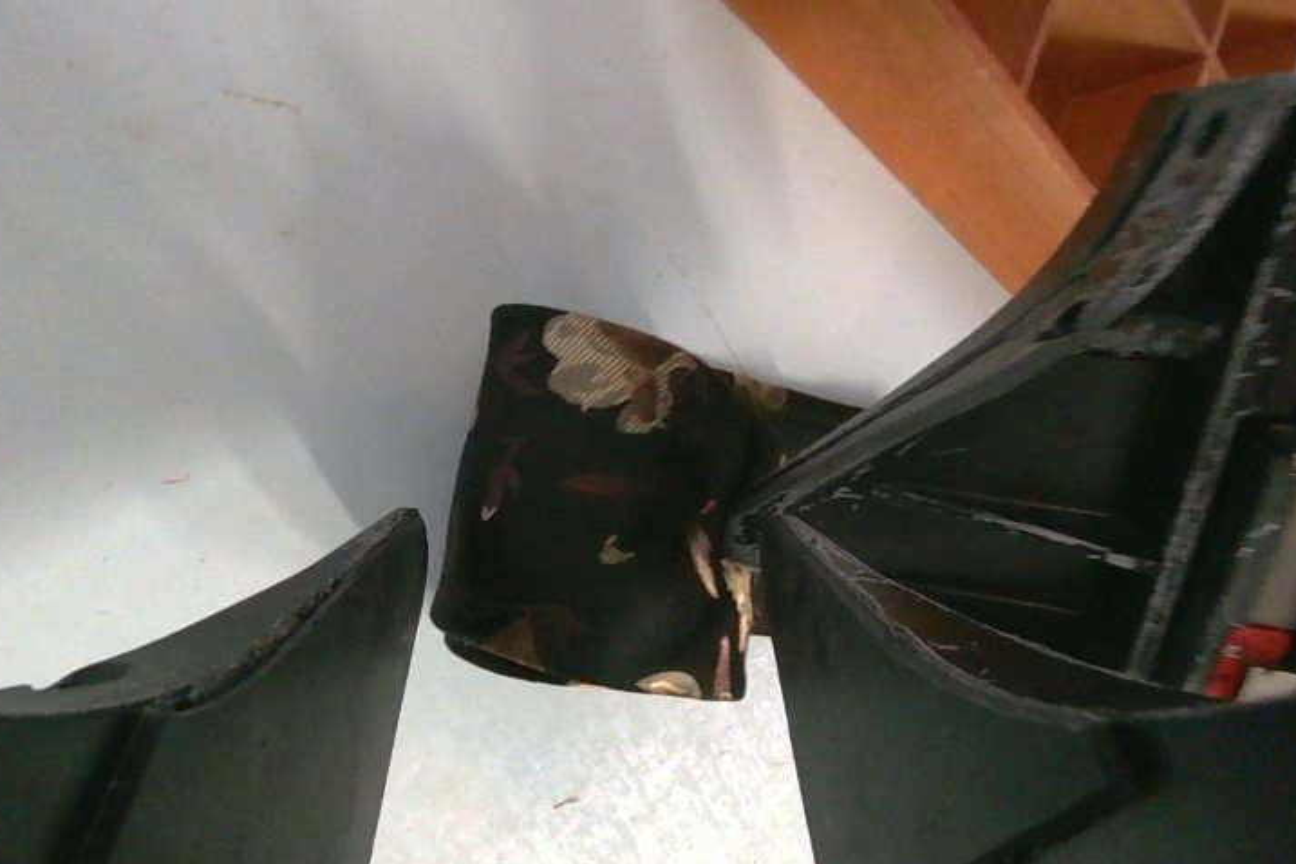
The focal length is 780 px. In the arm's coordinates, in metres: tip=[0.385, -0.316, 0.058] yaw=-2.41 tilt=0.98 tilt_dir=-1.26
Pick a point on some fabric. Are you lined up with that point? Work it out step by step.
Fabric: at (624, 438)
Going straight down, the gripper lands at: (587, 527)
Offset right in the image ≈ 0.005 m
Offset up in the image ≈ 0.017 m
Image right, in the arm's axes = (cos(yaw), sin(yaw)) = (cos(-2.41), sin(-2.41)) = (-0.744, -0.668)
Image up, in the arm's axes = (-sin(yaw), cos(yaw)) = (0.668, -0.744)
Move = offset right * image right + offset up * image up = 0.005 * (-0.744, -0.668) + 0.017 * (0.668, -0.744) = (0.008, -0.016) m
Goal = tip + move = (0.385, -0.316) + (0.008, -0.016) = (0.393, -0.332) m
Distance to move = sqrt(0.008^2 + (-0.016)^2) = 0.018 m
Lined up (within 0.02 m)? 0.018 < 0.02, so yes
